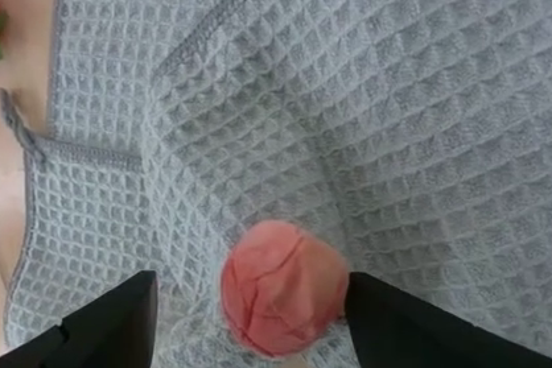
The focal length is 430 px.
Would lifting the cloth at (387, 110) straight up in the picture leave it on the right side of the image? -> yes
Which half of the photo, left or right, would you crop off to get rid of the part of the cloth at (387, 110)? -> right
